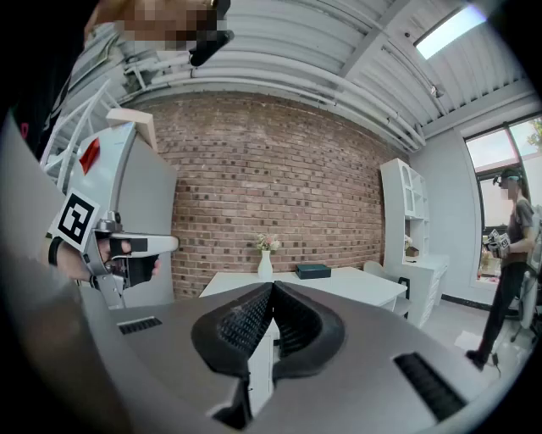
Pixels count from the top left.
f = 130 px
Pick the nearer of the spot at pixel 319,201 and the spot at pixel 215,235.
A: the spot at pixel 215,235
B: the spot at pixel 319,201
A: the spot at pixel 215,235

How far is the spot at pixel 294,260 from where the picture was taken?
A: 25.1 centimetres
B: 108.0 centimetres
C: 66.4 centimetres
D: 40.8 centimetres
B: 108.0 centimetres

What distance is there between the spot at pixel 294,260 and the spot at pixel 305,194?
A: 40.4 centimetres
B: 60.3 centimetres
B: 60.3 centimetres

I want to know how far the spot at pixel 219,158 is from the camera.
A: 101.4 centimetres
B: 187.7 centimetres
A: 101.4 centimetres

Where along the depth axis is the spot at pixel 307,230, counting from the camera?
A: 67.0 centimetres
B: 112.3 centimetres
B: 112.3 centimetres

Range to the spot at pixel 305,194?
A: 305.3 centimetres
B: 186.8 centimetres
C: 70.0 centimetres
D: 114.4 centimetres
D: 114.4 centimetres

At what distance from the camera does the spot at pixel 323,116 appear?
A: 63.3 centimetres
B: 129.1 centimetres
B: 129.1 centimetres

